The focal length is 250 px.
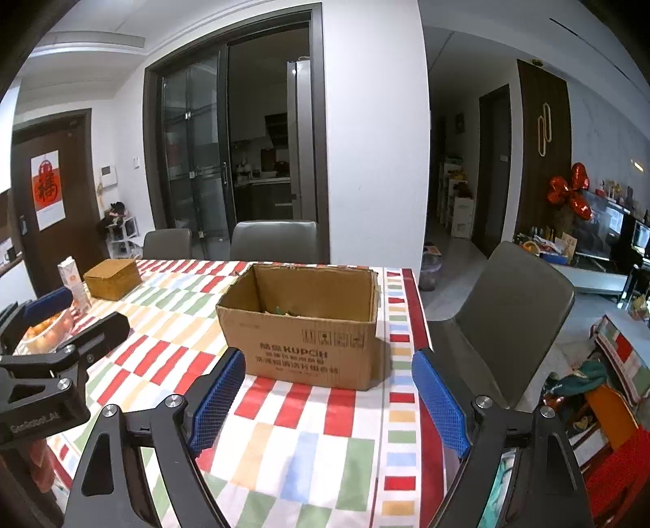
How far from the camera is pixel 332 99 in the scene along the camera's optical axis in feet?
3.754

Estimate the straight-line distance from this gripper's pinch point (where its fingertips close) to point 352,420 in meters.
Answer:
0.260

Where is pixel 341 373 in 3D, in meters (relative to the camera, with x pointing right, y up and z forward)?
(0.019, -0.138, 0.353)

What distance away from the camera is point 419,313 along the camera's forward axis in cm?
54.9

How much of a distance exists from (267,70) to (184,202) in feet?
7.468

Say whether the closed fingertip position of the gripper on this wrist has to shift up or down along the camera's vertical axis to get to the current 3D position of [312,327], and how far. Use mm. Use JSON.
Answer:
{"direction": "down", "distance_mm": 24}

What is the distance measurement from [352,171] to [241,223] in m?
0.731

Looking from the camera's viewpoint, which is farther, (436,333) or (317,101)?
(317,101)

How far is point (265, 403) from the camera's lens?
1.159 ft

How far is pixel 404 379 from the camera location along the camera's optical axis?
0.386m

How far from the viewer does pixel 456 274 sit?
2276 millimetres

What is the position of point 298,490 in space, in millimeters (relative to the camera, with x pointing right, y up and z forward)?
(-37, -260, 226)

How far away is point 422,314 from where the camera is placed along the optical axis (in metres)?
0.546

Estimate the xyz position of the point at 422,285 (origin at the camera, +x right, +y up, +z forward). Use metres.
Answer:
(0.787, -0.049, 2.001)

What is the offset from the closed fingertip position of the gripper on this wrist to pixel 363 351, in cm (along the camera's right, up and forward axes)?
(4.5, -5.9, 19.1)

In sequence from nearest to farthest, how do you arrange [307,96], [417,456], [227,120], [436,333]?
[417,456] < [436,333] < [307,96] < [227,120]

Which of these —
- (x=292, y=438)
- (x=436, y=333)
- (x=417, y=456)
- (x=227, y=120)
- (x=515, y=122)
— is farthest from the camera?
(x=515, y=122)

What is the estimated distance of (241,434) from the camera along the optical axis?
29.9 centimetres

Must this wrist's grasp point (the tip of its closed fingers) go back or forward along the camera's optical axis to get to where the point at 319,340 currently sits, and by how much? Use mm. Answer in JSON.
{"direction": "forward", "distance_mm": 194}

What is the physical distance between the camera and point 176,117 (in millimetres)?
1404

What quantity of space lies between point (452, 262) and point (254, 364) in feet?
8.607

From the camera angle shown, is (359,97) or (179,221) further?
(179,221)

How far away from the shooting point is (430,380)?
9.5 cm

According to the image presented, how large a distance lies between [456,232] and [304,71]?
291.3 centimetres

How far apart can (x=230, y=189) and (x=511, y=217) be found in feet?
8.358

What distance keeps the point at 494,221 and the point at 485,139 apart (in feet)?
3.671

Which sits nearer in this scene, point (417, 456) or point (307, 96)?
point (417, 456)
